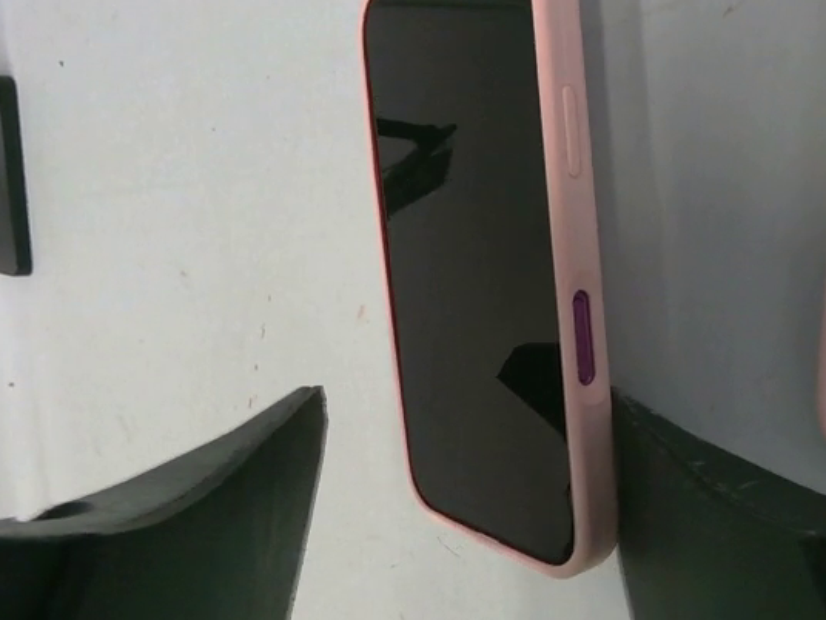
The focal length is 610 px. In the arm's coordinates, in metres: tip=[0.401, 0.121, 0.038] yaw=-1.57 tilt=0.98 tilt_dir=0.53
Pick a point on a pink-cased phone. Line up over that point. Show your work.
Pink-cased phone: at (567, 173)
Where the gripper would land: (473, 395)
Gap right in the picture ≈ 0.032 m
Gap up in the picture ≈ 0.051 m
Picture right, in the arm's axes = (cos(yaw), sin(yaw)) = (cos(-1.57), sin(-1.57)) = (0.001, -1.000)
Picture up, in the arm's axes = (-sin(yaw), cos(yaw)) = (1.000, 0.001)
Move = gap right · picture right + gap up · picture up = 0.032 · (0.001, -1.000) + 0.051 · (1.000, 0.001) = (0.051, -0.032) m
New position = tip + move = (0.401, 0.121) + (0.051, -0.032) = (0.452, 0.089) m
Length of the move = √(0.051² + (-0.032)²) = 0.060 m
Already lined up (within 0.02 m)? 0.060 ≥ 0.02, so no
